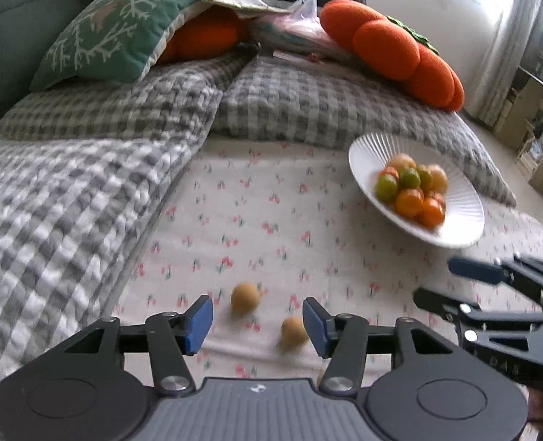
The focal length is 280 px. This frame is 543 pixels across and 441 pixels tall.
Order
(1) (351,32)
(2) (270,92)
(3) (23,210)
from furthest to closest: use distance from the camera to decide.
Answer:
(1) (351,32) → (2) (270,92) → (3) (23,210)

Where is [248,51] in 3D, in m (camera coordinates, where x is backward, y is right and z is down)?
(-0.631, -0.053, -0.446)

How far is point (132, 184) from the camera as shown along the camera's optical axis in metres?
0.265

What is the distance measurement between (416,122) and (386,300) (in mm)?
315

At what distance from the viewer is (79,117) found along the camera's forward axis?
0.357 meters

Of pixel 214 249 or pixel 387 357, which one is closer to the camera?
pixel 387 357

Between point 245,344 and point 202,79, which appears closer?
point 245,344

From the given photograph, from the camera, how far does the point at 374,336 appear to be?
0.089m

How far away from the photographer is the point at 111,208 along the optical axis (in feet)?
0.790

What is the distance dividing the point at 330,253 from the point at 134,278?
202 mm

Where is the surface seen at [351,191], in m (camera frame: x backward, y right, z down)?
(-0.358, 0.106, -0.039)

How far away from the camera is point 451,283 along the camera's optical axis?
27.6 centimetres

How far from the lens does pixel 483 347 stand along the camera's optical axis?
0.337ft

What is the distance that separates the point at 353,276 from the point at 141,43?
44.2 cm

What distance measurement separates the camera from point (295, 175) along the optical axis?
14.20 inches

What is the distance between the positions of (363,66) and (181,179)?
463 millimetres

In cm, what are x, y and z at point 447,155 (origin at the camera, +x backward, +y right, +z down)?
(-39.4, 30.0, -11.6)

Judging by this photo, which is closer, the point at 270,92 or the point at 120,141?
the point at 120,141

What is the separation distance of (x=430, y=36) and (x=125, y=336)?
254.9 centimetres

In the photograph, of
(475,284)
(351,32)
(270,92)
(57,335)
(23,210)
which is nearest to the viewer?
(57,335)

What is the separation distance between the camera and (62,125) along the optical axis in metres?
0.358

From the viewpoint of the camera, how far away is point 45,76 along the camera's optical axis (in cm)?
36.7

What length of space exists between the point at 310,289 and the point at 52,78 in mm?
609
